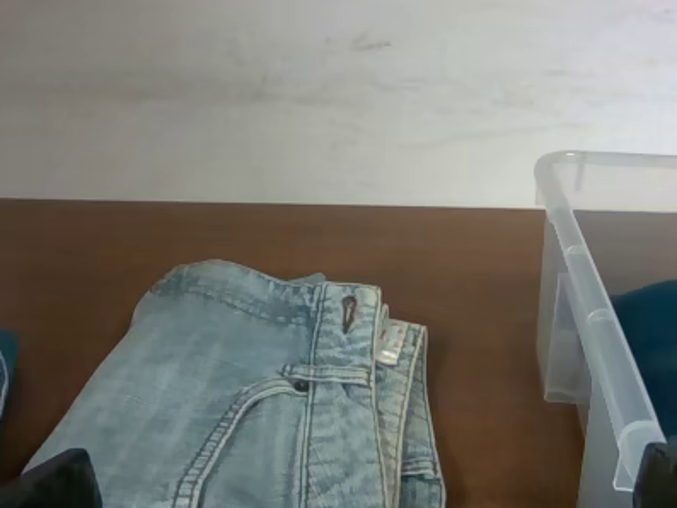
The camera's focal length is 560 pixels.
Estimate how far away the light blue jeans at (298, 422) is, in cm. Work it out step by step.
Actual span ≈ 19.7 cm
Endpoints: (60, 422), (430, 422)
Span in the image = 430 - 60 = 370 px
Distance from the camera = focal length * actual span / span in the image = 560 * 19.7 / 370 = 29.8 cm
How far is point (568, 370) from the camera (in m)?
0.345
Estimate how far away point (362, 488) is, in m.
0.251
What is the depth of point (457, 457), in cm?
31.7
